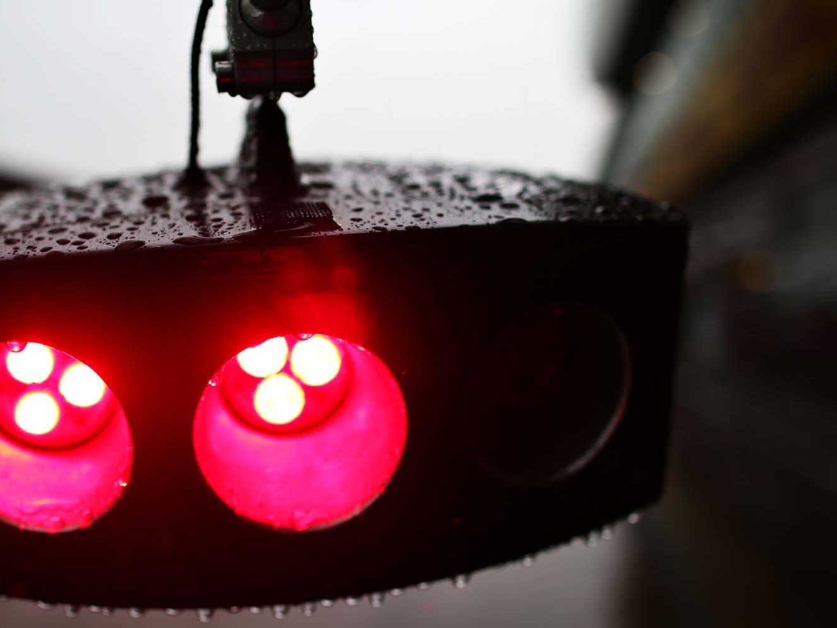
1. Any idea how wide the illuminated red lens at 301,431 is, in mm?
65
